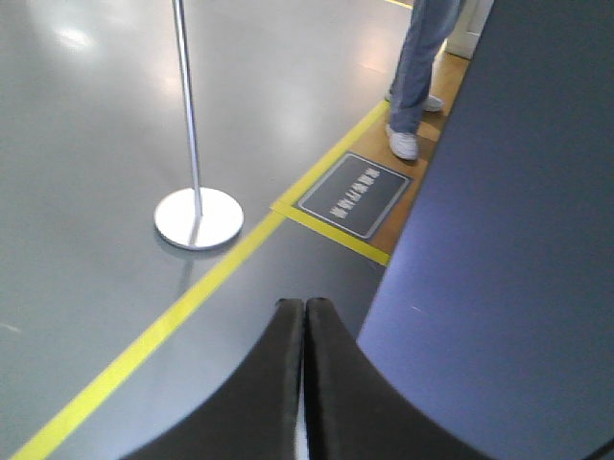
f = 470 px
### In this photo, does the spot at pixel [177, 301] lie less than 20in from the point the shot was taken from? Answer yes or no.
No

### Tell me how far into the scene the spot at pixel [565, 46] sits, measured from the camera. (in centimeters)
About 42.4cm

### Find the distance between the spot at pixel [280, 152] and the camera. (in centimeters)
About 192.6cm

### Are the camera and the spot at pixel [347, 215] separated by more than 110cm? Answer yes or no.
Yes

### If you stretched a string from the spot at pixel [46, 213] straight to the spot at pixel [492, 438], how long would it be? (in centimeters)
About 140.3cm

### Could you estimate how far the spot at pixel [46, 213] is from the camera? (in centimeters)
About 152.5cm

